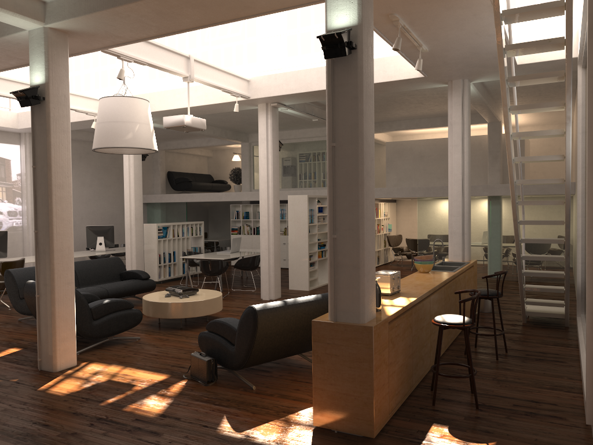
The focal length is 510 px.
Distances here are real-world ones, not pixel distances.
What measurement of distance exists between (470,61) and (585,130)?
2.32 m

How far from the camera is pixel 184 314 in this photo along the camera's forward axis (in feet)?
32.6

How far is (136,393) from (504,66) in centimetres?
624

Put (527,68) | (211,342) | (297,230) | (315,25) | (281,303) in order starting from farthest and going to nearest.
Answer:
(297,230) > (315,25) > (527,68) > (211,342) > (281,303)

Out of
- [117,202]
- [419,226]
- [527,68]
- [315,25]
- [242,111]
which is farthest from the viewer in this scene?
[117,202]

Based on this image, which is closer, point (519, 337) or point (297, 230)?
point (519, 337)

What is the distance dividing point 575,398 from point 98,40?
27.4 ft

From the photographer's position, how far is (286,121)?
58.7 ft

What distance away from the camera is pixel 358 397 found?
17.2ft

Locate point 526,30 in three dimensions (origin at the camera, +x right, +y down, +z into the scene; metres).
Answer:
(4.72, -3.92, 10.52)

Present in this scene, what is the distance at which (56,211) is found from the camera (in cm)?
750

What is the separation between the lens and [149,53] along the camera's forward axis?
9.43 meters

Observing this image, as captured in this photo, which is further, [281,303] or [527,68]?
[527,68]

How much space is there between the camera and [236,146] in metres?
24.8

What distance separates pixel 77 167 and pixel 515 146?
51.7ft

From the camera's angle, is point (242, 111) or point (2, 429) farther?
point (242, 111)

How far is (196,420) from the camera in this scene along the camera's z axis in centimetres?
575

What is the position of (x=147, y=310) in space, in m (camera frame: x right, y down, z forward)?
(-2.93, 1.74, 10.13)

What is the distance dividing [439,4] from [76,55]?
5924 millimetres

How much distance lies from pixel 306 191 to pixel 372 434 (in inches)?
547

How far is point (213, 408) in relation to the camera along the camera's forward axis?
6.10 m

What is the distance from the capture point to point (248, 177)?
20.9 m

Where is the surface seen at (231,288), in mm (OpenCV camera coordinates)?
(-1857, 1907, 14770)
